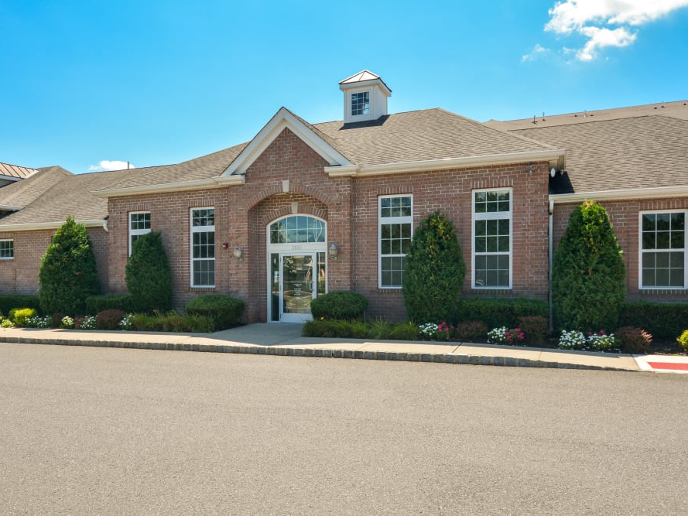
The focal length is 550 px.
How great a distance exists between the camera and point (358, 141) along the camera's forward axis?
56.3ft

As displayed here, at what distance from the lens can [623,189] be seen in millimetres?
13331

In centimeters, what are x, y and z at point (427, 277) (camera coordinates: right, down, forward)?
(203, 47, 1348)

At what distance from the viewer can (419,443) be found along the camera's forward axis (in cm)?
580

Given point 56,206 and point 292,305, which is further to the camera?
point 56,206

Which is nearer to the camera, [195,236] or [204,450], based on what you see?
[204,450]

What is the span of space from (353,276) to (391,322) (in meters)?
1.69

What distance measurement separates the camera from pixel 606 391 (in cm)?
818

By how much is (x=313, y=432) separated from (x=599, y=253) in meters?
8.79

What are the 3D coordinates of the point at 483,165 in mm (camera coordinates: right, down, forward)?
(3546, -2347, 14127)

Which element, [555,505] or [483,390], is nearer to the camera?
[555,505]

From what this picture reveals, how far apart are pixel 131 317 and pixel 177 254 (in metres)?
2.55

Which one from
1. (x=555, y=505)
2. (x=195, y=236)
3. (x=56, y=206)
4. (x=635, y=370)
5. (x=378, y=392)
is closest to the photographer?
(x=555, y=505)

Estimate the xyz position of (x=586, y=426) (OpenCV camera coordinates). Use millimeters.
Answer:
(2776, 1934, 6378)

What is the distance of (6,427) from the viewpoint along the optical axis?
647 cm

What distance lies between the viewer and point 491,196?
14241mm

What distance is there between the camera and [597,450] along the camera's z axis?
5.56 metres

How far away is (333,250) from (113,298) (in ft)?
24.6

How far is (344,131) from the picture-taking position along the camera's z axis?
18.7 metres

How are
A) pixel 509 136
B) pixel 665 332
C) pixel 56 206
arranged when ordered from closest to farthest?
1. pixel 665 332
2. pixel 509 136
3. pixel 56 206

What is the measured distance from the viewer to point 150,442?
5.87m

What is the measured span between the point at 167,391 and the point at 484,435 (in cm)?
483

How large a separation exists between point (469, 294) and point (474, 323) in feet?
4.62
